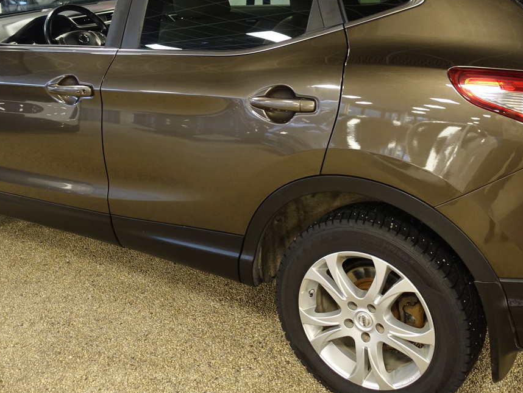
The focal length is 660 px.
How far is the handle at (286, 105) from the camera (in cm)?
205.5
